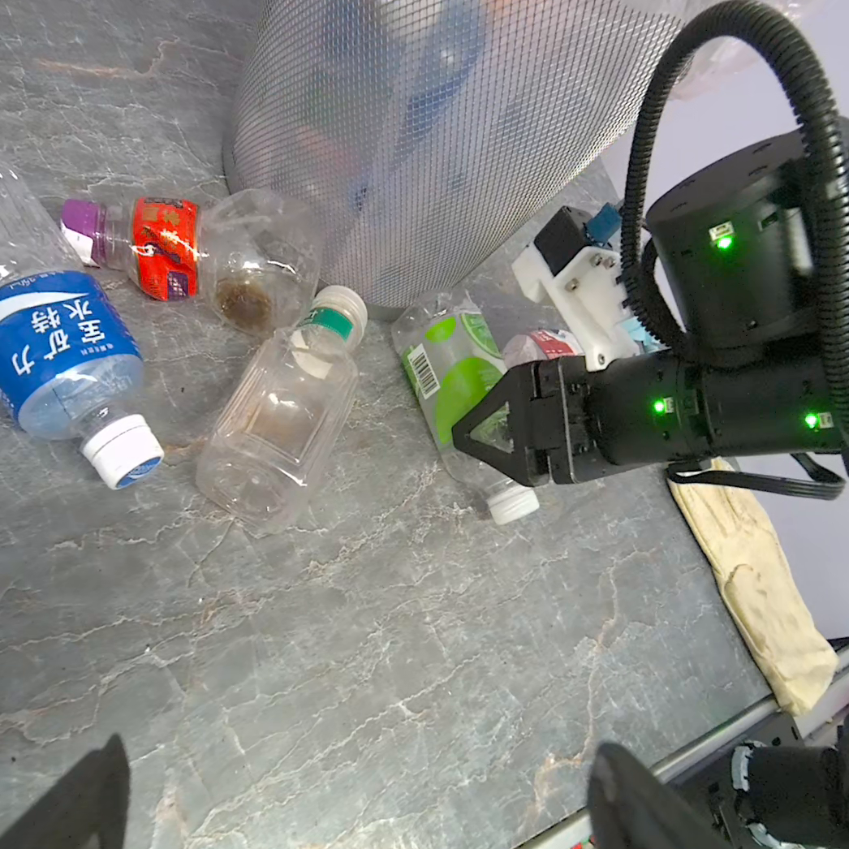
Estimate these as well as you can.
### Which direction, left or right, do you sweep the white cap at (120,449) to get it closer to the gripper, as the camera sees it?
[A] left
[B] right
[B]

### Do you agree or disagree: the gripper isn't to the right of the white cap at (120,449) in the wrist camera image.
[A] disagree
[B] agree
[A]

### If the blue-labelled bottle at (45,333) is the target, which direction of camera turn would worsen the aim, left or right?
[A] right
[B] left
[A]

### Seen from the camera, to align the gripper with the blue-labelled bottle at (45,333), should I move the gripper right or left?
[A] left
[B] right
[A]

